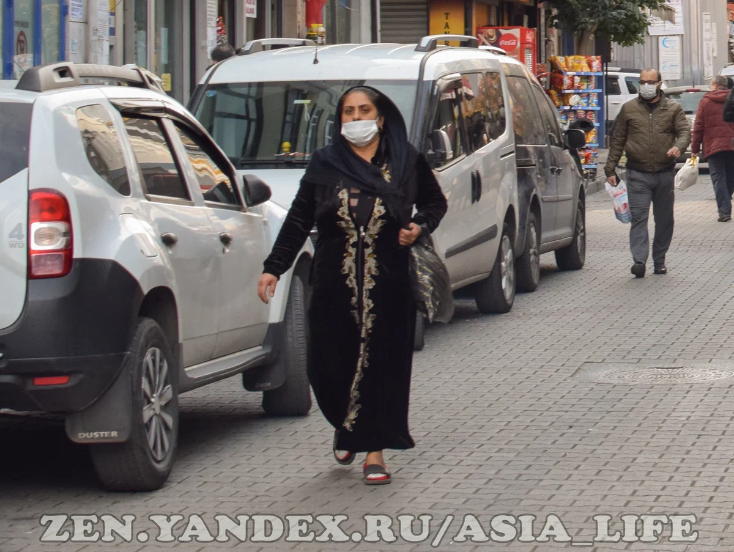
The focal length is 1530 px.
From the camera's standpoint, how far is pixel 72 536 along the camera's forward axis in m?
5.64

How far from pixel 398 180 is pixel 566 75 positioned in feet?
72.4

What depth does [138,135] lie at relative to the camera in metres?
6.73

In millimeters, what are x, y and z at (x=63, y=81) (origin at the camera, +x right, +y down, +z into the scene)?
(-1266, -813, 6406)

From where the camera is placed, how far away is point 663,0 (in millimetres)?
37312

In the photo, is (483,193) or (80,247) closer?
(80,247)

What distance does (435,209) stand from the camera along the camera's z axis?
663 centimetres

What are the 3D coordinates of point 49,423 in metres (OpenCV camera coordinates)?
(-1.63, 0.76, 7.86)

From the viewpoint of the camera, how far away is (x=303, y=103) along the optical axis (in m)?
11.0

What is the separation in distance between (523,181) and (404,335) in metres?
6.67

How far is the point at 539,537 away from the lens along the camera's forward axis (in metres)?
5.50

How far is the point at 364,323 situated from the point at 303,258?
5.80 feet

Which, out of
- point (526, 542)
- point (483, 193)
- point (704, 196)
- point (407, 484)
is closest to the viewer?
point (526, 542)

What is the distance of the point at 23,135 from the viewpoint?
597 cm

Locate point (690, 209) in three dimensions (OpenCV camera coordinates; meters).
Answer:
(4.81, -0.99, 22.78)

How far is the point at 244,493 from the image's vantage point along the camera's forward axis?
633 centimetres

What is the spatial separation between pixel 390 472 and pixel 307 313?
0.79 metres

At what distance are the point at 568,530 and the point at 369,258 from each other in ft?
5.05

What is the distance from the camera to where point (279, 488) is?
6410 mm

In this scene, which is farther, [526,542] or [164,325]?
[164,325]

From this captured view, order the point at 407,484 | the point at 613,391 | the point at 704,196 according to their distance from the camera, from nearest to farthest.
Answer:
the point at 407,484, the point at 613,391, the point at 704,196

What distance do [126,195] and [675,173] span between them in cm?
965
